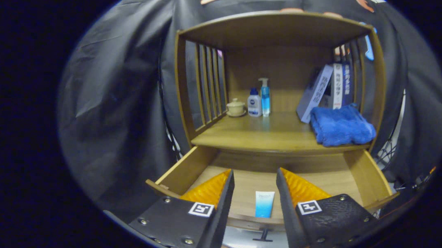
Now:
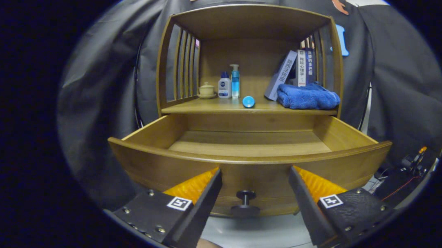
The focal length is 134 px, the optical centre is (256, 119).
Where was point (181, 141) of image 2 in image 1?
[212, 166]
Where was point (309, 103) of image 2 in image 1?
[343, 141]
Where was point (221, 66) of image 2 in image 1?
[249, 77]
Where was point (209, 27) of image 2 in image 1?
[229, 38]
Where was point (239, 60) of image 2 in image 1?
[268, 71]
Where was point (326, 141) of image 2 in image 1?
[352, 171]
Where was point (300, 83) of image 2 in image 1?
[335, 103]
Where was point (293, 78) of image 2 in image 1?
[328, 95]
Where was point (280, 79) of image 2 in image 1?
[314, 100]
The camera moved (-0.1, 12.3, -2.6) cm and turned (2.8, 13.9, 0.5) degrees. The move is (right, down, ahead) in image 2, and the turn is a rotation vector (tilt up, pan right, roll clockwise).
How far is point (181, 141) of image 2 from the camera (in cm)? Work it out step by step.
Match in image 1: (212, 166)
Lens distortion: too large to triangulate
Estimated depth ≈ 38.7 cm
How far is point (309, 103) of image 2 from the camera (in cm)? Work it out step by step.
Match in image 1: (343, 141)
Lens distortion: too large to triangulate
Estimated depth ≈ 34.0 cm
